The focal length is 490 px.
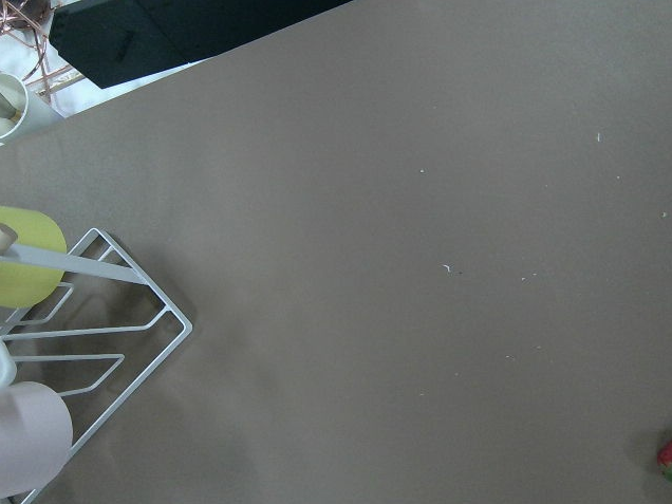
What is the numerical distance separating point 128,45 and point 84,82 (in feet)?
0.466

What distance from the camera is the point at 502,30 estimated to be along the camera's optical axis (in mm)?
436

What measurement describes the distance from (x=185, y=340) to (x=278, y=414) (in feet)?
0.345

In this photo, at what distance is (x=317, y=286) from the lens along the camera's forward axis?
42.5 cm

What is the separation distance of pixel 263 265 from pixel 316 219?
62 millimetres

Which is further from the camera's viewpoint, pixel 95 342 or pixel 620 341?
pixel 95 342

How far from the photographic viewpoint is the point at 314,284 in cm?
42.5

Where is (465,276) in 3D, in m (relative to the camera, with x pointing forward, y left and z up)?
(0.408, -0.107, -0.020)

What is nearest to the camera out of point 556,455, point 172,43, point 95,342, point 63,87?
point 556,455

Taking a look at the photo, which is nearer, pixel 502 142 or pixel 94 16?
pixel 502 142

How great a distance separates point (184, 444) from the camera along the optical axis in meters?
0.420

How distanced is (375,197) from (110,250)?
0.248m

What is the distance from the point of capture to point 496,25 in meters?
0.438

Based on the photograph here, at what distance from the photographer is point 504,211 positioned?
411 millimetres

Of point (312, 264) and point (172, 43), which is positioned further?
point (172, 43)

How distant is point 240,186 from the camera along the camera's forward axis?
450 millimetres

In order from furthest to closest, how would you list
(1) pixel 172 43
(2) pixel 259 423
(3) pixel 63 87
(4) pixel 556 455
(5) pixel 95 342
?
(3) pixel 63 87 → (1) pixel 172 43 → (5) pixel 95 342 → (2) pixel 259 423 → (4) pixel 556 455

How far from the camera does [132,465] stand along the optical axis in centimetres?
42.3

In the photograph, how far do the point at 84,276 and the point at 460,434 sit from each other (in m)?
0.360

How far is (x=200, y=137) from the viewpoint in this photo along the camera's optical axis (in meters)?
0.463

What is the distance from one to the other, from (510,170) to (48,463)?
41.2 cm

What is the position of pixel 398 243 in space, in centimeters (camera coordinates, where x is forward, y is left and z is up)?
(42.0, -5.4, 0.7)

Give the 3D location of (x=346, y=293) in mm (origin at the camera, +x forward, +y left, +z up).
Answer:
(420, -9, -35)
